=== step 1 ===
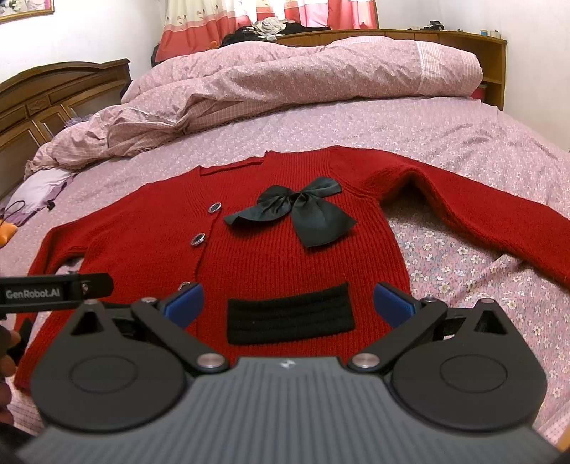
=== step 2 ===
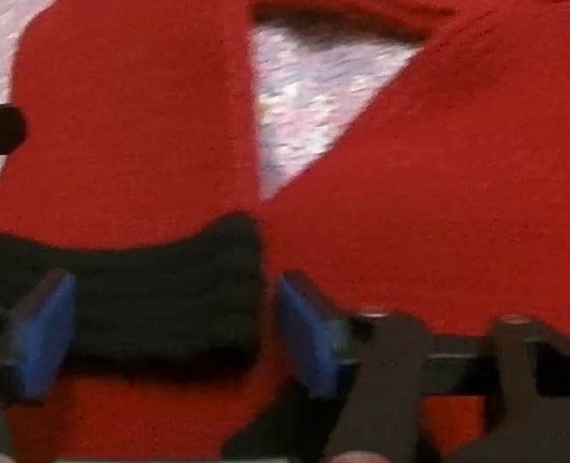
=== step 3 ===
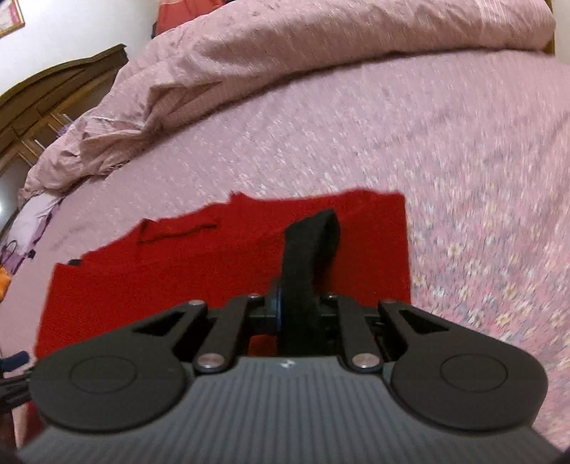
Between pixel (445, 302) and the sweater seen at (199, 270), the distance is 16.7 cm.
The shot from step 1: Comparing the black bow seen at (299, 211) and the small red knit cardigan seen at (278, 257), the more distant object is the black bow.
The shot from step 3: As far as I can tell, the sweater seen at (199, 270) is 18.4 cm from the camera.
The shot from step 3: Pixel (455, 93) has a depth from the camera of 27.9 cm.
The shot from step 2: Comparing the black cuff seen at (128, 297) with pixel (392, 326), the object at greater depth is the black cuff seen at (128, 297).
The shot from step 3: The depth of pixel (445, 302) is 13.3 cm.
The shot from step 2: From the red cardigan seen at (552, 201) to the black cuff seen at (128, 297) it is 12.0 cm.
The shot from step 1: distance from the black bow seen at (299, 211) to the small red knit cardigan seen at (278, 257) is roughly 7.5 cm
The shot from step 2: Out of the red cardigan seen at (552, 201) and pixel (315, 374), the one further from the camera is the red cardigan seen at (552, 201).
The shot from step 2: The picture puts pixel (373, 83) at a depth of 21.7 cm.
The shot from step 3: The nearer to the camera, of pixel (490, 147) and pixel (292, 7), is pixel (490, 147).
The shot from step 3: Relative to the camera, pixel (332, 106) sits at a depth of 35.8 cm.
